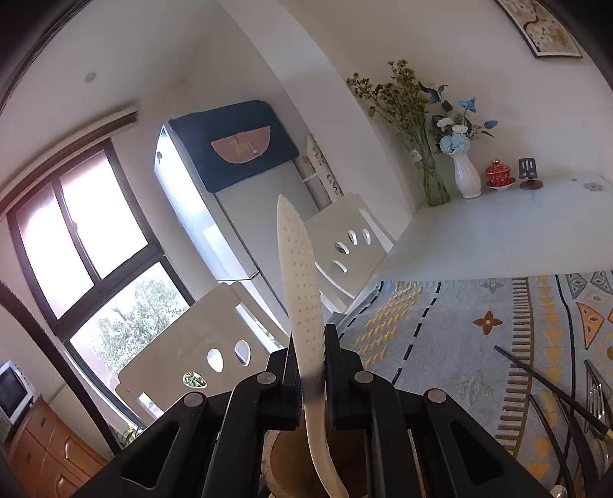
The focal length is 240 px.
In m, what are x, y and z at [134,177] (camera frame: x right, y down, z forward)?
(-1.128, -0.607, 1.134)

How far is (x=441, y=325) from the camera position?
283 mm

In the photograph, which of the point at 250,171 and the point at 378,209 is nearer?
the point at 378,209

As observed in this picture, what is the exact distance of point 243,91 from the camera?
1.006m

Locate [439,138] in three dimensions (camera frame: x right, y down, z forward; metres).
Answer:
(0.437, -0.444, 0.607)

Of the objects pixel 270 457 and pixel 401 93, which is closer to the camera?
pixel 270 457

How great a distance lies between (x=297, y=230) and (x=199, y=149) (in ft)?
3.092

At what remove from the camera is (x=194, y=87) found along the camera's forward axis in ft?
3.809

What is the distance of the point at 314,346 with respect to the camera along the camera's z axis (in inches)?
3.54

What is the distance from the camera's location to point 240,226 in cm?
93.4

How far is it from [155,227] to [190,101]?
97.3cm

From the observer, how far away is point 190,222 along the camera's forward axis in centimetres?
107.4

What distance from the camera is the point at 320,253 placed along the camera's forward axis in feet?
1.982

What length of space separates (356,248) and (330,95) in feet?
1.776

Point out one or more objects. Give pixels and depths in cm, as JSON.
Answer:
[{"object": "holder", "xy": [284, 460], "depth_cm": 12.5}, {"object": "paddle", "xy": [300, 275], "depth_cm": 8.8}]

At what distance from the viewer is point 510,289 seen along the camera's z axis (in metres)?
0.263

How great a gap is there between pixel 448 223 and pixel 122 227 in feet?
5.538

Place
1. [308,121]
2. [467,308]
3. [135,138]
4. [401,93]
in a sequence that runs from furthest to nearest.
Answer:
[135,138] → [308,121] → [401,93] → [467,308]
